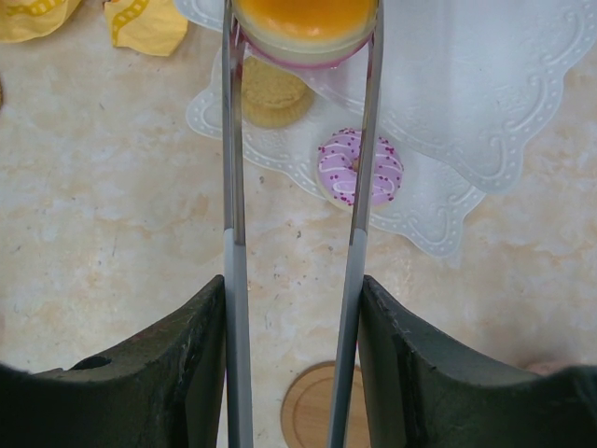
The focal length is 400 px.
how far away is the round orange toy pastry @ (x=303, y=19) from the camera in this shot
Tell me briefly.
About 15.2 cm.
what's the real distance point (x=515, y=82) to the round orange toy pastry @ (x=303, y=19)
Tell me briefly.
Roughly 12.2 cm.
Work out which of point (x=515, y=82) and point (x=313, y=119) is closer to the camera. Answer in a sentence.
Point (x=515, y=82) is closer to the camera.
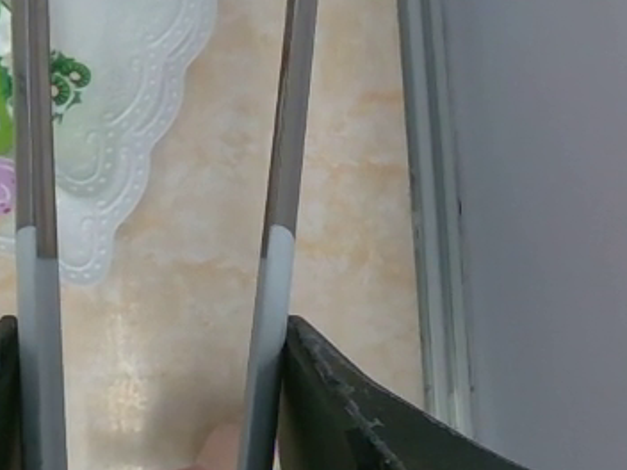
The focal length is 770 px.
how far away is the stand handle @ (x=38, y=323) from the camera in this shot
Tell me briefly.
About 11.9 cm.
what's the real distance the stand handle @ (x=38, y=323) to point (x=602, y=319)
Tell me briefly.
Roughly 42.3 cm.
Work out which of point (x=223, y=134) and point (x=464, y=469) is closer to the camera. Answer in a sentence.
Point (x=464, y=469) is closer to the camera.
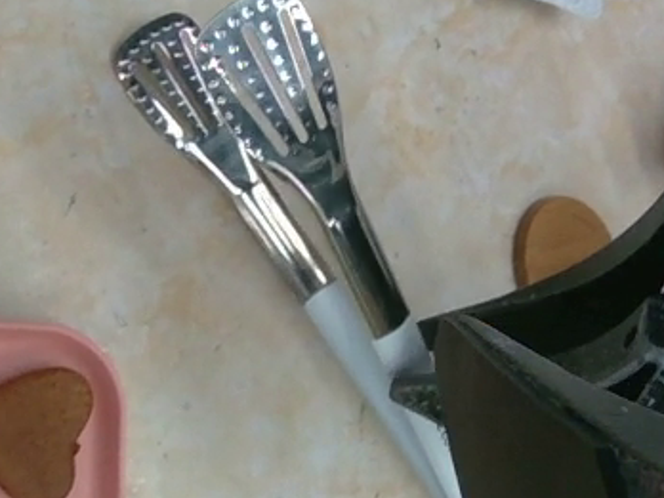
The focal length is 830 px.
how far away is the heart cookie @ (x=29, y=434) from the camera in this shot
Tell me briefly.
About 28.8 cm.
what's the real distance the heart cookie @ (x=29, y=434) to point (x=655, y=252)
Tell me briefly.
Roughly 22.5 cm.
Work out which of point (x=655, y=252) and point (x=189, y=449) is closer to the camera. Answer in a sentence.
Point (x=655, y=252) is closer to the camera.
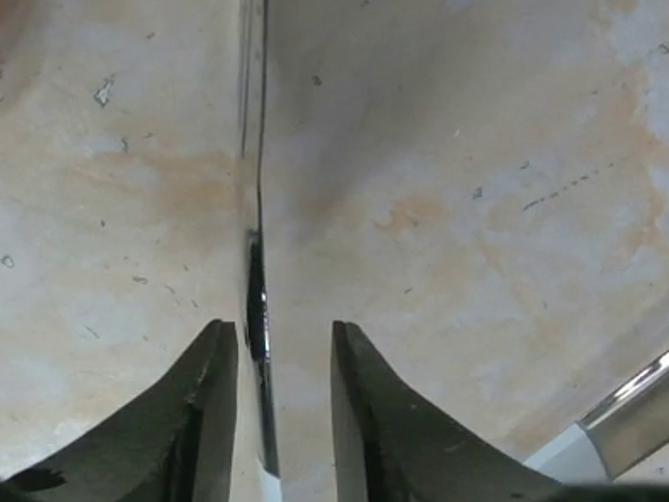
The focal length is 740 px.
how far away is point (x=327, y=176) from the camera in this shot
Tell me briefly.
About 15.6 cm.
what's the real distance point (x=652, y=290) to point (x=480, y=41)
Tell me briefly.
Roughly 9.5 cm.
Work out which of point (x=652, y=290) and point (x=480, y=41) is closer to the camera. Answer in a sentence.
Point (x=480, y=41) is closer to the camera.
